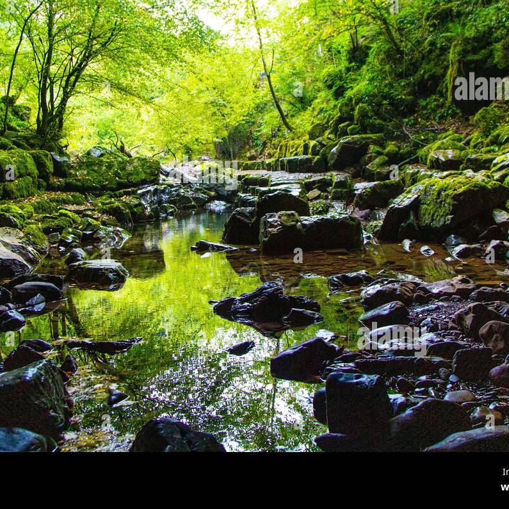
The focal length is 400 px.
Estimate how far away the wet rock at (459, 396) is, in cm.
273.0
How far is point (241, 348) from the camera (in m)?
3.941
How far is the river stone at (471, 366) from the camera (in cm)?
309.4
